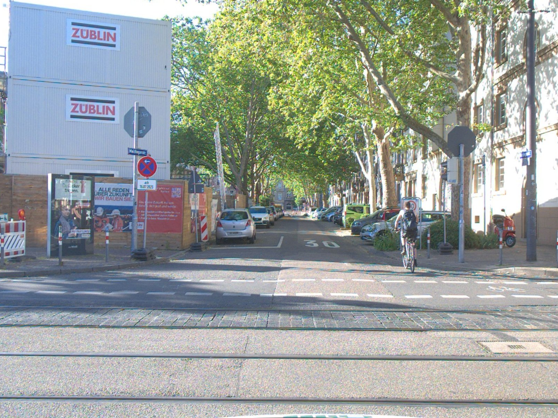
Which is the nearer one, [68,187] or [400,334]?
[400,334]

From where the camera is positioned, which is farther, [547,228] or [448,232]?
[547,228]

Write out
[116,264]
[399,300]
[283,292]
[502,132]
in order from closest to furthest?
1. [399,300]
2. [283,292]
3. [116,264]
4. [502,132]

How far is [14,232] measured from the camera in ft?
51.9

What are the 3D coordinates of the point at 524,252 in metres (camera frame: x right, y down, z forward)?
(8.08, 1.38, 18.26)

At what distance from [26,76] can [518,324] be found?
20050mm

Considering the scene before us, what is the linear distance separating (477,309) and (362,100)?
105ft

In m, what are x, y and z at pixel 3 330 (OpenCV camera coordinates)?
(-3.63, 1.52, 7.56)

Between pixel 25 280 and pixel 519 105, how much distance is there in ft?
73.7

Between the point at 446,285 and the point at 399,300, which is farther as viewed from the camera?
the point at 446,285

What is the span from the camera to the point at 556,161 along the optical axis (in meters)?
22.1

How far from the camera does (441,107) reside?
138ft

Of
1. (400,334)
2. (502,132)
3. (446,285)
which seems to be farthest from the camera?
(502,132)

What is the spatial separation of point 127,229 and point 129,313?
42.1ft

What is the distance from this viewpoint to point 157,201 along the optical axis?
2127 centimetres

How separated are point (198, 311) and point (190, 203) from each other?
1418 centimetres

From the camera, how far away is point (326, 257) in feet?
60.0

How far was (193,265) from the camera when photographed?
16069 mm

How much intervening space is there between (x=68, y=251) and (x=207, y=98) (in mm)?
43277

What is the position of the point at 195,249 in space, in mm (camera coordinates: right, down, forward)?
(-3118, 1429, 21152)

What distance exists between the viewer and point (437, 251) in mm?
19137

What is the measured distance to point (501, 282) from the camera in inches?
497

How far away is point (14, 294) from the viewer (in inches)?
419
